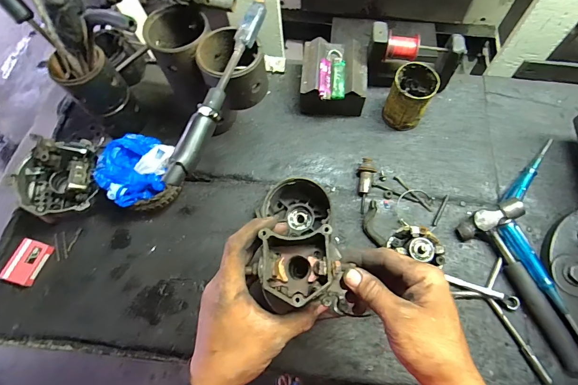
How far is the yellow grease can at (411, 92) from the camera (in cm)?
62.8
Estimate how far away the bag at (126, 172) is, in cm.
55.3
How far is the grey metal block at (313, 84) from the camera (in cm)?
65.6
